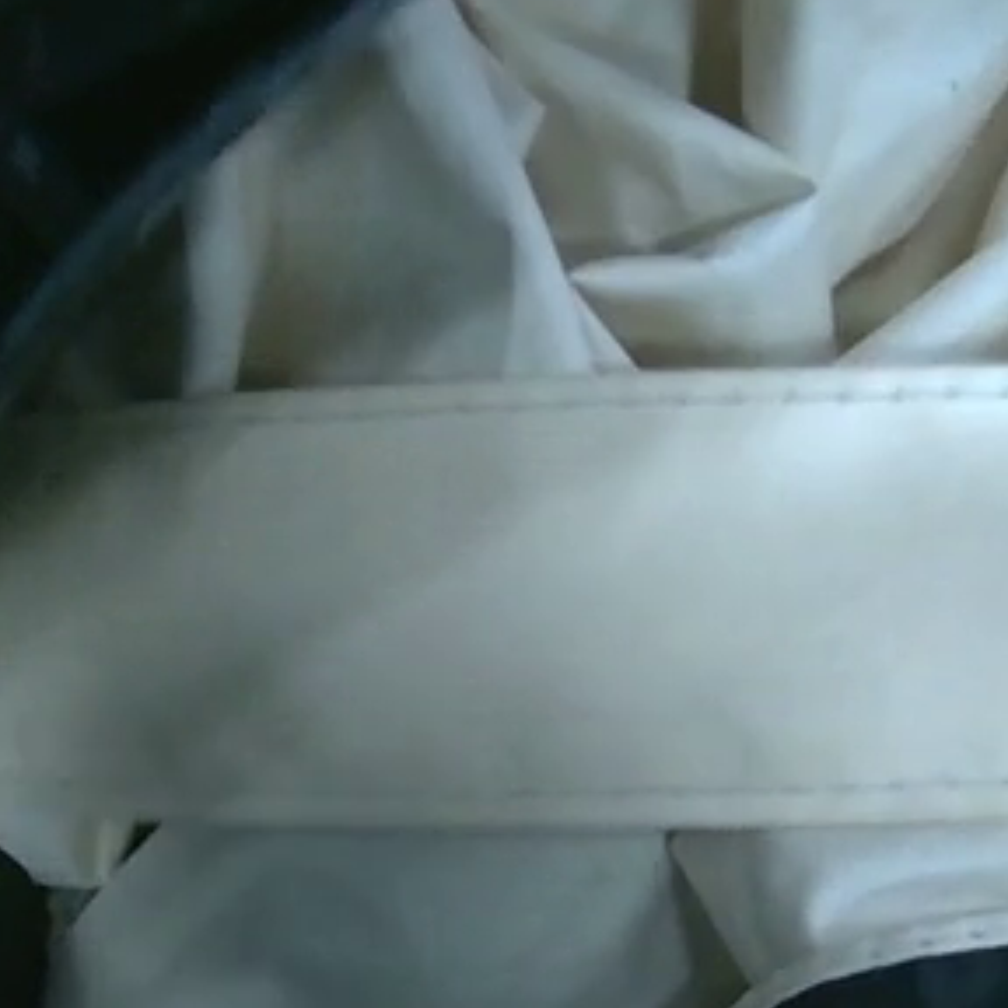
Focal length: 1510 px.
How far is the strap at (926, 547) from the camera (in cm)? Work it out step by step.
True span ~ 2.9 cm
Edge pixels: (921, 373), (934, 821)
Apparent span = sqrt((934 - 921)**2 + (821 - 373)**2) = 448 px
Distance from the camera = focal length * true span / apparent span = 1510 * 2.9 / 448 = 9.8 cm
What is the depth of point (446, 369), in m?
0.10
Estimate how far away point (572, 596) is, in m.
0.10
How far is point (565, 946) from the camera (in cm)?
10.7
